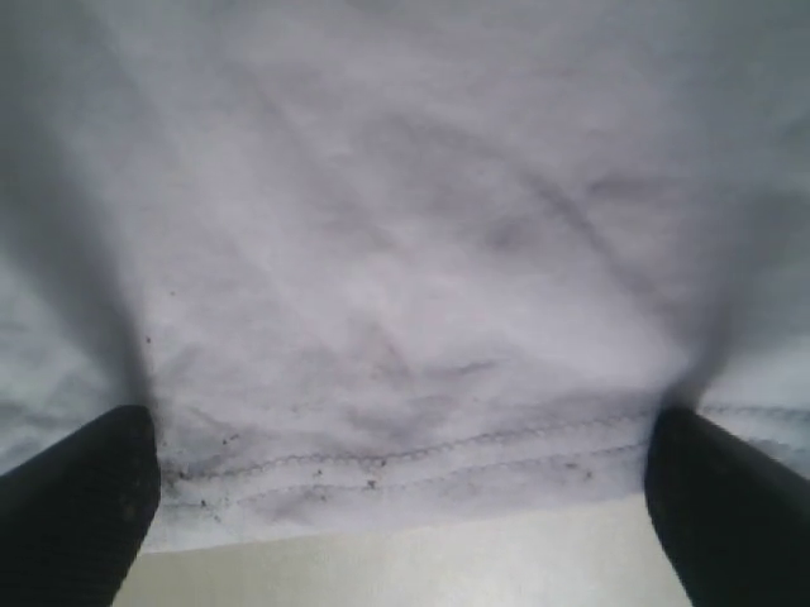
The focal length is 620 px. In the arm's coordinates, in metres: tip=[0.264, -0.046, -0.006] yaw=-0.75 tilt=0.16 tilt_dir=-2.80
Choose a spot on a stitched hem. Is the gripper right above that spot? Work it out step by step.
Stitched hem: pixel (405, 469)
Spot straight below the gripper: (401, 428)
Error right in the image ≈ 0.001 m
Error up in the image ≈ -0.010 m
Image right, in the arm's axes = (cos(yaw), sin(yaw)) = (cos(-0.75), sin(-0.75)) = (0.732, -0.682)
Image up, in the arm's axes = (-sin(yaw), cos(yaw)) = (0.682, 0.732)
Move = error right × image right + error up × image up = 0.001 × (0.732, -0.682) + (-0.010) × (0.682, 0.732) = (-0.006, -0.008) m
Target = tip + move = (0.264, -0.046) + (-0.006, -0.008) = (0.258, -0.054) m
Length of the move = √((-0.006)² + (-0.008)²) = 0.010 m
Lined up (within 0.02 m)? 0.010 < 0.02, so yes
